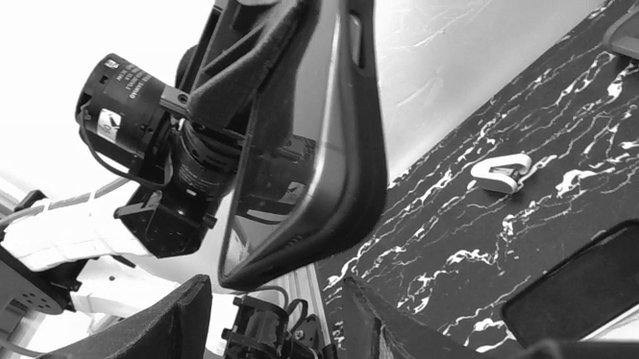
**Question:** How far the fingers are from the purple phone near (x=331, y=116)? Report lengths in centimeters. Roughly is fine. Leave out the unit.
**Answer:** 7

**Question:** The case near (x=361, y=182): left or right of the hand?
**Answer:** right

